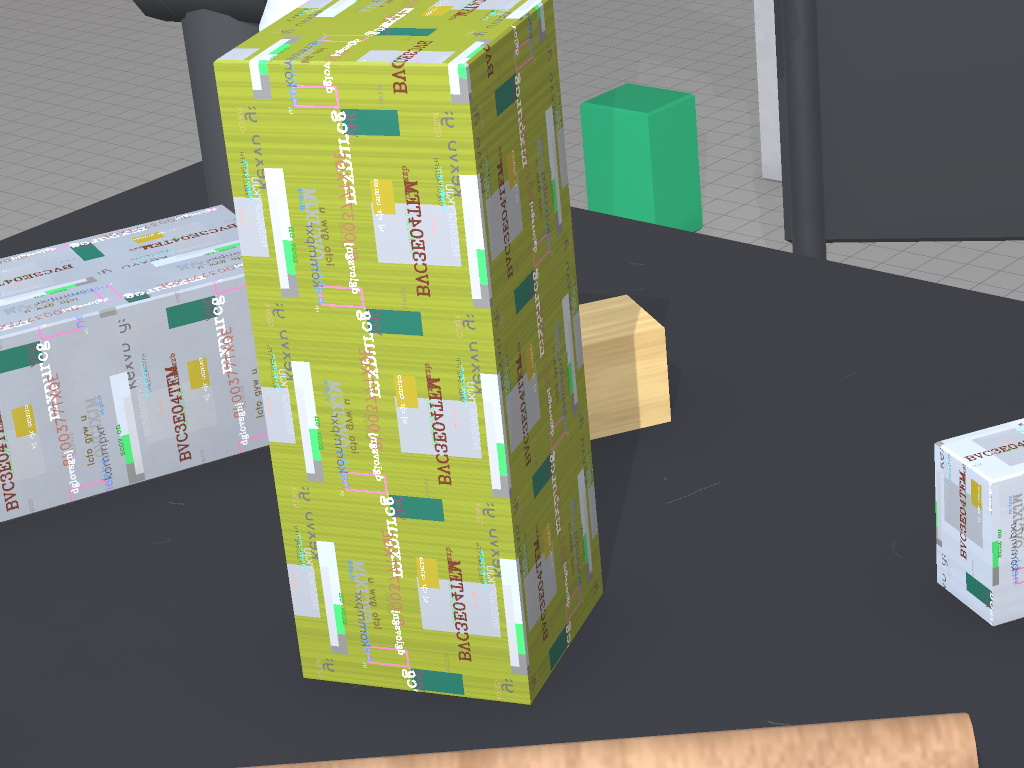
viewer distance to the box at (418, 338): 25.5 in
the block at (623, 367) camera depth: 33.2 in
point (49, 439) distance to camera: 32.6 in
point (76, 93) depth estimate: 182.7 in
point (701, 57) camera range: 176.3 in
estimated 3D distance, the block at (623, 367) to the box at (418, 338): 8.1 in
